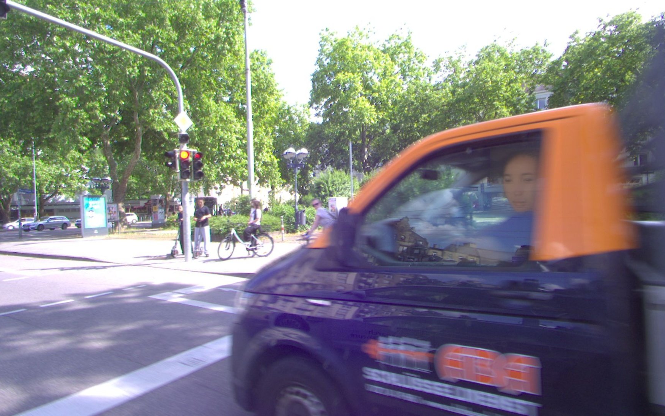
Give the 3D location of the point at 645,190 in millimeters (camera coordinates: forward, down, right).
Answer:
(1522, -69, 1262)

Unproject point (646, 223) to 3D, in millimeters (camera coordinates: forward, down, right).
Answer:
(1535, 61, 1274)

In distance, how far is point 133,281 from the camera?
838 cm

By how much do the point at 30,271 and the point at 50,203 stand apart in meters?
73.8

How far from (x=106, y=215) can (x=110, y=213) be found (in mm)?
2467

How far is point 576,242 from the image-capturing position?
4.71 ft

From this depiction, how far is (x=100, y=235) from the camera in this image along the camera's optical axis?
22.0m

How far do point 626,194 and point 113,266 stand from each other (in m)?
12.0

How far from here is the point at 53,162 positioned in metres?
56.9

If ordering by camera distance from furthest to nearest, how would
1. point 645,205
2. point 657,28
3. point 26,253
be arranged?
point 26,253, point 645,205, point 657,28

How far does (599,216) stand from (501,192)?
0.49 metres

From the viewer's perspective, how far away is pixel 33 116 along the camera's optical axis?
25988mm

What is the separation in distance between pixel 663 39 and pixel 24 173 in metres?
70.6

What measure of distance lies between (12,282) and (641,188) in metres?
11.2

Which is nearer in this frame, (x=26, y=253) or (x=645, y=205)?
(x=645, y=205)

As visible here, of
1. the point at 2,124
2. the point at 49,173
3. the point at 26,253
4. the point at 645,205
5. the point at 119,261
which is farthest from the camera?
the point at 49,173

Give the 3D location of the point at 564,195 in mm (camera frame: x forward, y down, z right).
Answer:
(1523, -50, 938)

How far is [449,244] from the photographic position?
225cm

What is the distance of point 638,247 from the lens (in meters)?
1.38

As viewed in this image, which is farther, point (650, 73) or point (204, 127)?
point (204, 127)

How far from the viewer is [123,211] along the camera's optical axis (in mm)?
28446

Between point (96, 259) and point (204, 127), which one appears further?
point (204, 127)

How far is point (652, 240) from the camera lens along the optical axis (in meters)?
1.56
